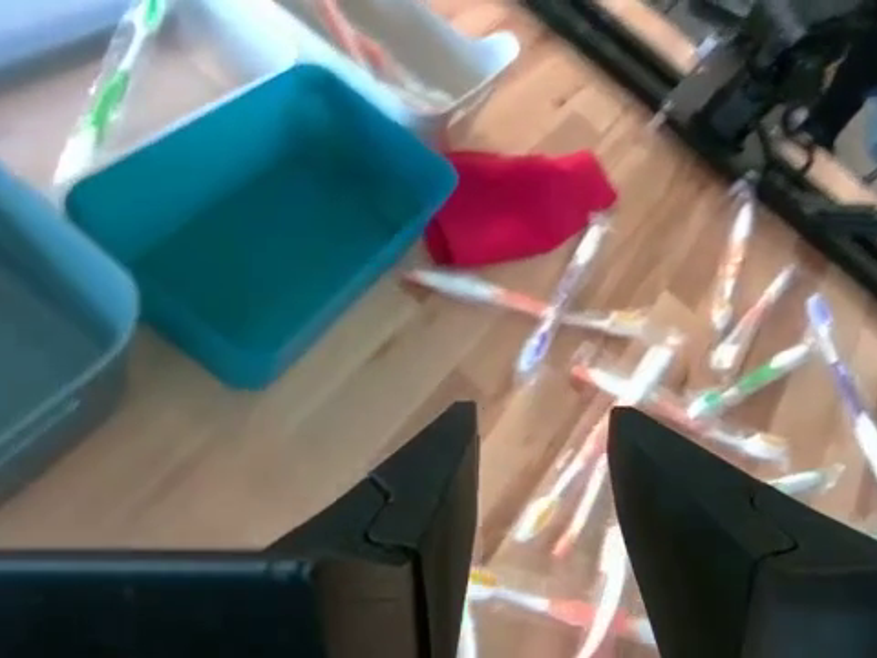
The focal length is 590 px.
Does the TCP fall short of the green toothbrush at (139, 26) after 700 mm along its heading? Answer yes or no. No.
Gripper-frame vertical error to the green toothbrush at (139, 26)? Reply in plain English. In the gripper's own frame, the vertical correction needed to align with the green toothbrush at (139, 26) is 113 mm up.
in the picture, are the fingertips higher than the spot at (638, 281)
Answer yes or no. No.
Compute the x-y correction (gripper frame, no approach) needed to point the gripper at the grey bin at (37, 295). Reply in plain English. To line the gripper up with the grey bin at (37, 295) in its own frame, it should move 243 mm to the left and 29 mm down.
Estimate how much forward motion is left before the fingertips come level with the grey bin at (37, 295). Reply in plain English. Approx. 194 mm.
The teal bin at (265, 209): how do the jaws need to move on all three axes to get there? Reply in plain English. The fingertips need to go 156 mm to the left, 0 mm up and 294 mm forward.
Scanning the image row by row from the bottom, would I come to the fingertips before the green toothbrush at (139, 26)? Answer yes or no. Yes.
